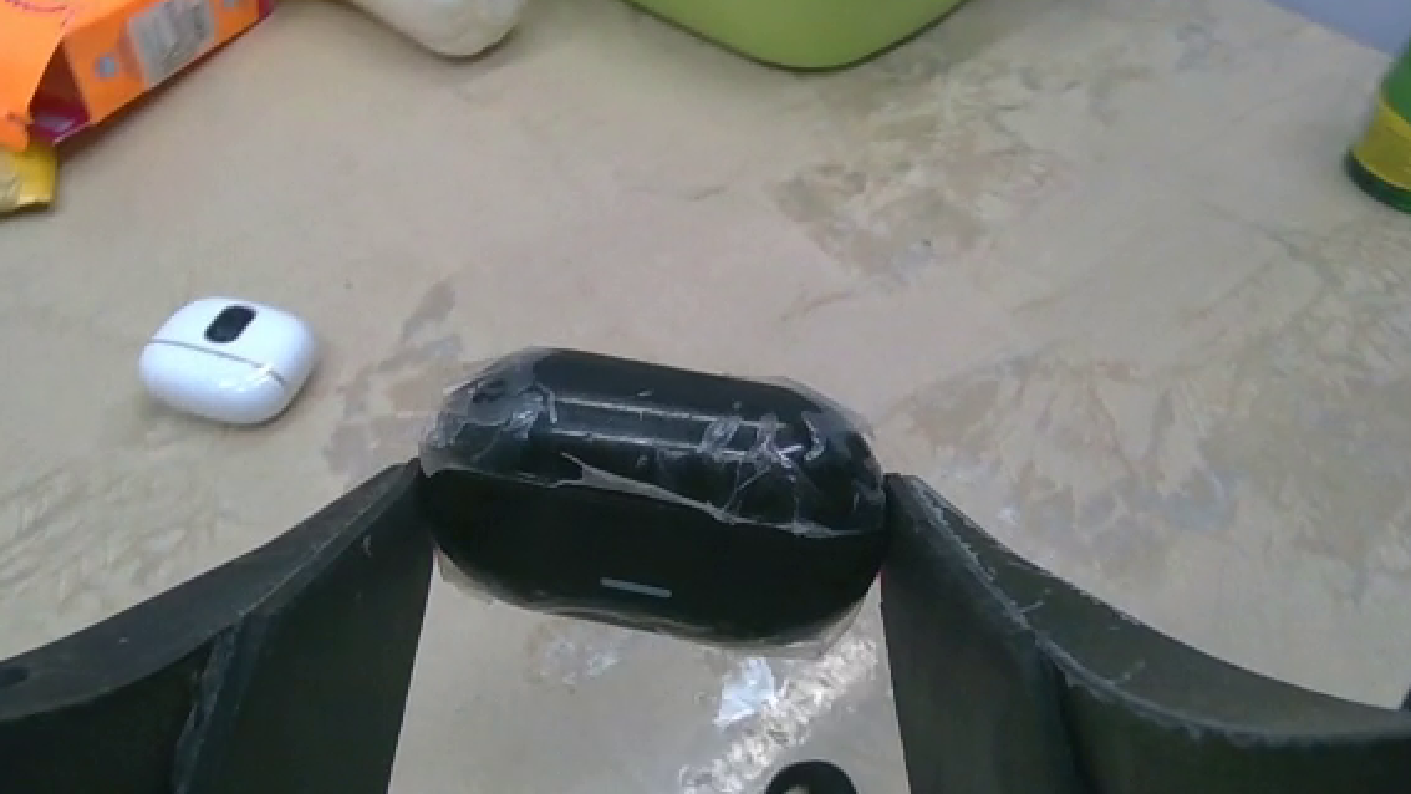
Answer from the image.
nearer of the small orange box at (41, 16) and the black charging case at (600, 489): black charging case
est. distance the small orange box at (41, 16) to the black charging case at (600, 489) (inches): 16
